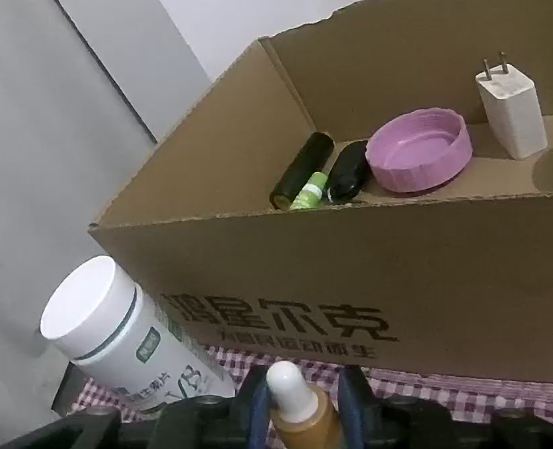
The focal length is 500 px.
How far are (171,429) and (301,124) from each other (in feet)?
1.28

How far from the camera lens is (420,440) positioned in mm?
77

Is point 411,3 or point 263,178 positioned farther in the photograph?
point 263,178

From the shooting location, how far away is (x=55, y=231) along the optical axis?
1282 millimetres

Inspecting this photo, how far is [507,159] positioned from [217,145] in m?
0.21

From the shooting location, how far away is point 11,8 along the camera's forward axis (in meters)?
1.12

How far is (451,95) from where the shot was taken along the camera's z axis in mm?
362

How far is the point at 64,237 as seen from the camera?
1.30 m

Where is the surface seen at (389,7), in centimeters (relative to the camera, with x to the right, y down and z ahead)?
(8.1, -16.1, 33.7)

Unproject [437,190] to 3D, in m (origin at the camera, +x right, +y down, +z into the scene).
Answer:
(0.111, -0.025, 0.331)

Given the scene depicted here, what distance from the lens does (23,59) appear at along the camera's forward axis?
1.16 meters

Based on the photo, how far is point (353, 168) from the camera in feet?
1.23

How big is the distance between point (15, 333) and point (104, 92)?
71.9 centimetres

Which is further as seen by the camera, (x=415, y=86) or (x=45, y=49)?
(x=45, y=49)

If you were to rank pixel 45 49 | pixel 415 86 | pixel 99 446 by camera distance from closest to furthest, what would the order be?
pixel 99 446 → pixel 415 86 → pixel 45 49

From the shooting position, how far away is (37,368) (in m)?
1.23

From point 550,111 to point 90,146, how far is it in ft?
4.14

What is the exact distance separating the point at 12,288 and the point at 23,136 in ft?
1.31

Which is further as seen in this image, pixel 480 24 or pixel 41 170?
pixel 41 170

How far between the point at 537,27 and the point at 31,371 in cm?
136.2

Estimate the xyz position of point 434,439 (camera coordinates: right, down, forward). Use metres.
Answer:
(0.027, 0.037, 0.077)

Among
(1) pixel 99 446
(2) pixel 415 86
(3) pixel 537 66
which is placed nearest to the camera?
(1) pixel 99 446

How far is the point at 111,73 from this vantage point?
4.463ft
